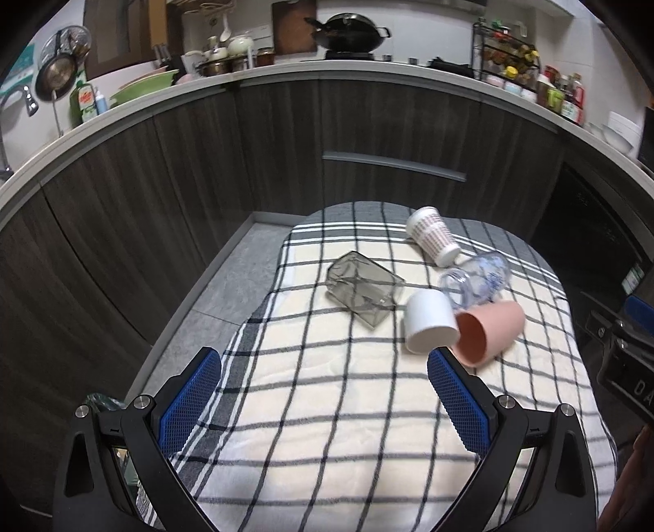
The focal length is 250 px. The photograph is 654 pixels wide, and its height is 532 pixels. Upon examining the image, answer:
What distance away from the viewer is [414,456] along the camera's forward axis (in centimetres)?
21.3

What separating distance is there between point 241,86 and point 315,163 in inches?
19.07

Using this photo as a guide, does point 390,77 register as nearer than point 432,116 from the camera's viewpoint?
Yes

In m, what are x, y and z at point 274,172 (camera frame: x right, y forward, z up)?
(-0.232, 1.072, 0.487)

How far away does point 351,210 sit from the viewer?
0.54m

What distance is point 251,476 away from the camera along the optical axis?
199 mm

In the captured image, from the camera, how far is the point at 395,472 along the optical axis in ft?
0.67

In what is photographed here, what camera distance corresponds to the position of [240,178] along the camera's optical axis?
107.3cm

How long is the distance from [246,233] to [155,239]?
1.994ft

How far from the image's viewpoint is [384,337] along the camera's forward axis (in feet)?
1.07

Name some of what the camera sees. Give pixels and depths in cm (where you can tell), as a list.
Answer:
- pink cup (489,332): 24.4 cm
- checked cloth (327,409): 26.0 cm
- smoky grey square cup (364,289): 31.8 cm
- white cup (429,323): 26.5 cm
- patterned paper cup (433,235): 39.5 cm
- clear printed glass (476,278)

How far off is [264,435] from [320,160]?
99.9 centimetres

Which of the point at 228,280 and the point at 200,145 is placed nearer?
the point at 200,145

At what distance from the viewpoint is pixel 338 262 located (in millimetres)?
350

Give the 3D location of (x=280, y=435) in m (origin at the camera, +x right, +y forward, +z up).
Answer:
(-0.050, 0.238, -0.174)

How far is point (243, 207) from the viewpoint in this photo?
1161 mm

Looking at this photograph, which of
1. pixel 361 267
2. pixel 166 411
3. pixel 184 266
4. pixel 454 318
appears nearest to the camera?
pixel 166 411

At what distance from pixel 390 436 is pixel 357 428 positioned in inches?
1.53
